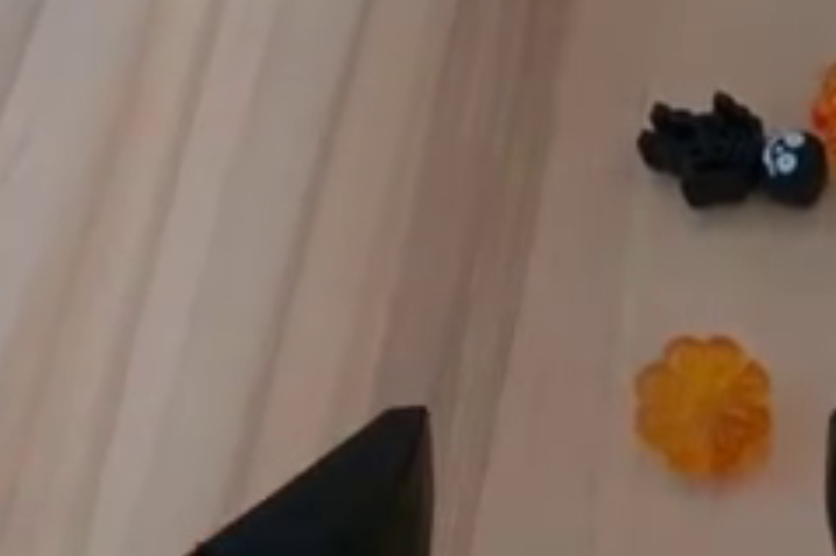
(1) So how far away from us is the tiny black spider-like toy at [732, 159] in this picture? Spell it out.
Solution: twenty-one centimetres
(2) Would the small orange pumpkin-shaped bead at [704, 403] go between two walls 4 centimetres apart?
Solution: yes
